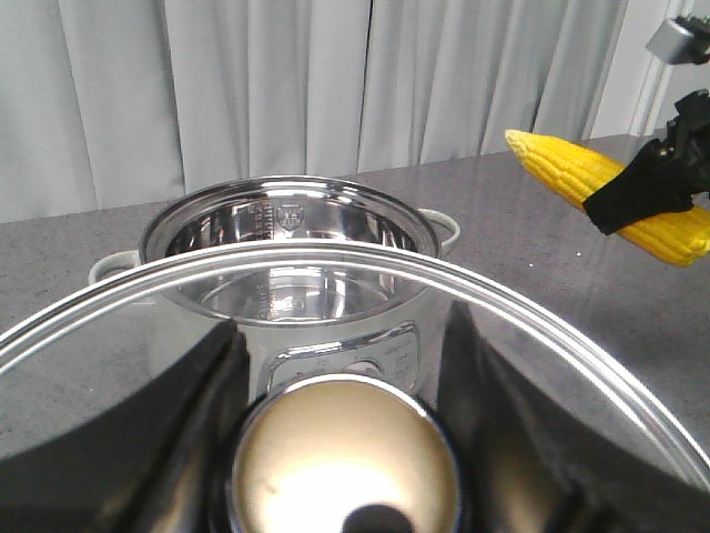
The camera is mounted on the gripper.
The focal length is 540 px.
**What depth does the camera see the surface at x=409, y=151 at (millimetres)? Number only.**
955

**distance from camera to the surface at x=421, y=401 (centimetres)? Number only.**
10.4

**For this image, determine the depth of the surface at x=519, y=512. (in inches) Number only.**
3.0

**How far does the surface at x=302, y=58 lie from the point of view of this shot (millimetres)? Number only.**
790

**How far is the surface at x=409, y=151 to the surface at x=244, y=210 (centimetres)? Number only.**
50.3

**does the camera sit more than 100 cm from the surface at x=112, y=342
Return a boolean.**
False

